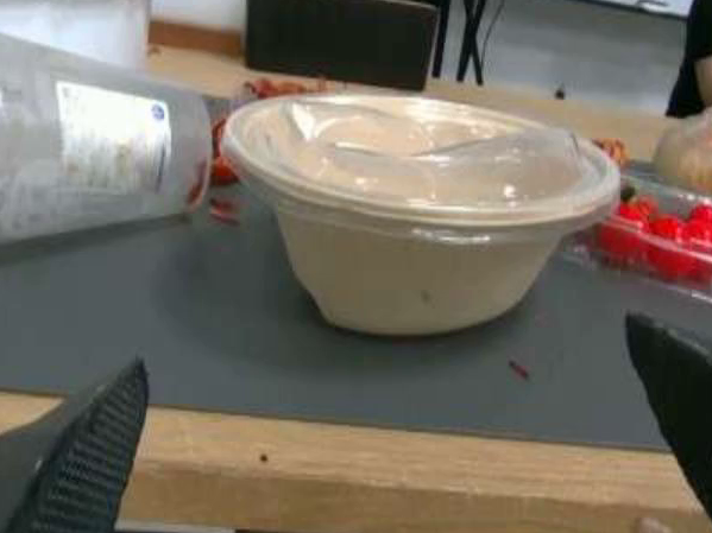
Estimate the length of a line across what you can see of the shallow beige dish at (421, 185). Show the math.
Actual size ~ 13.0 cm
Endpoints: (421, 99), (421, 334)
Size in pixels = 334 - 99 = 235 px
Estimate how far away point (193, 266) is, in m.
0.32
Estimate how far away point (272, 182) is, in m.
0.23
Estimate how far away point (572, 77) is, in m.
2.91
